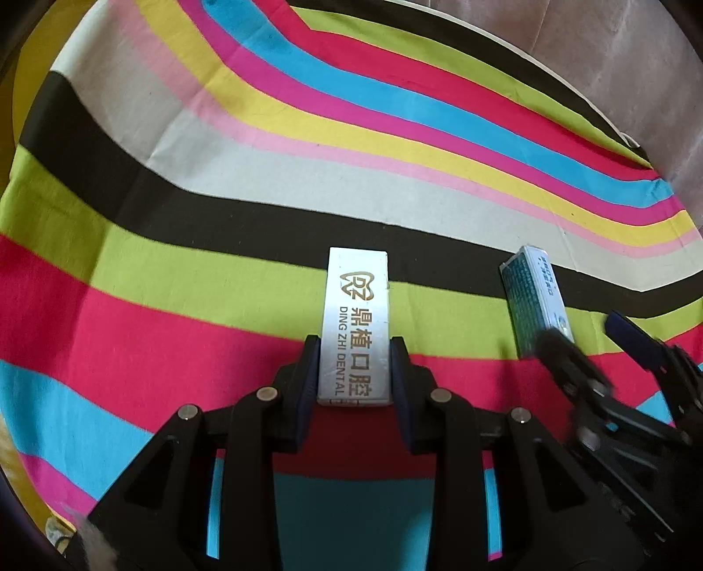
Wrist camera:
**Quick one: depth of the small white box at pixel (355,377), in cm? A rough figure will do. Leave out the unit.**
10

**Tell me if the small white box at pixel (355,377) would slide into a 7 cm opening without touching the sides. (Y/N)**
Y.

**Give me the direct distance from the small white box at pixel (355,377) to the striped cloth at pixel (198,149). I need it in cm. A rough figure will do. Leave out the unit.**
19

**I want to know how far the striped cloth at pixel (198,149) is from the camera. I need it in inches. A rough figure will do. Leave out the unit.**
6

